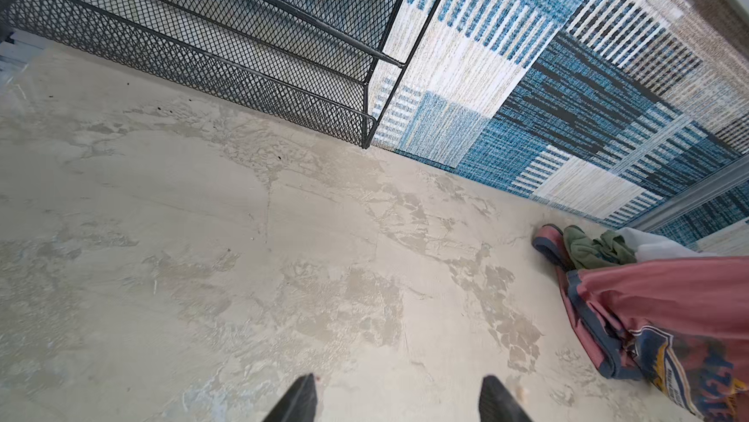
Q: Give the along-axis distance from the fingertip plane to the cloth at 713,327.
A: 0.189 meters
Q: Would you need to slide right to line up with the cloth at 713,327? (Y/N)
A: Y
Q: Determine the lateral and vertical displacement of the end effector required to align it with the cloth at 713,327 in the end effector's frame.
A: right by 0.374 meters, down by 0.163 meters
